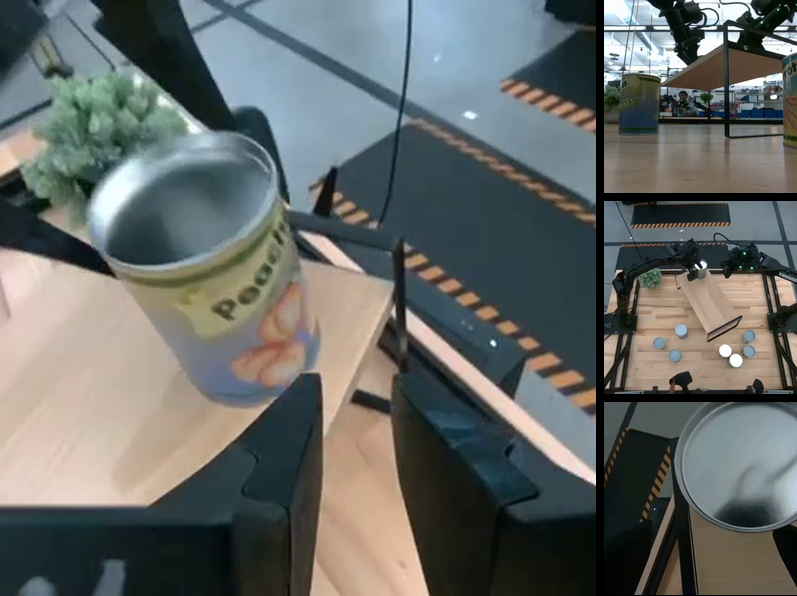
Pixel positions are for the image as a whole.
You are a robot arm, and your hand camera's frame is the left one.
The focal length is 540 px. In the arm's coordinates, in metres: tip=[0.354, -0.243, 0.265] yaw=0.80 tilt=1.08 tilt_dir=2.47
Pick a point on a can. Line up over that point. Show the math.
Can: pixel (221, 284)
Going straight down, the gripper lands at: (396, 560)
Offset right in the picture ≈ -0.045 m
Offset up in the picture ≈ 0.059 m
Picture right, in the arm's axes = (cos(yaw), sin(yaw)) = (cos(0.80), sin(0.80)) = (0.697, 0.717)
Picture up, in the arm's axes = (-sin(yaw), cos(yaw)) = (-0.717, 0.697)
Move = offset right × picture right + offset up × picture up = -0.045 × (0.697, 0.717) + 0.059 × (-0.717, 0.697) = (-0.074, 0.009) m
Target = tip + move = (0.354, -0.243) + (-0.074, 0.009) = (0.280, -0.234) m
Length of the move = √((-0.074)² + 0.009²) = 0.075 m
Lined up before the move (within 0.02 m)? 0.075 ≥ 0.02, so no
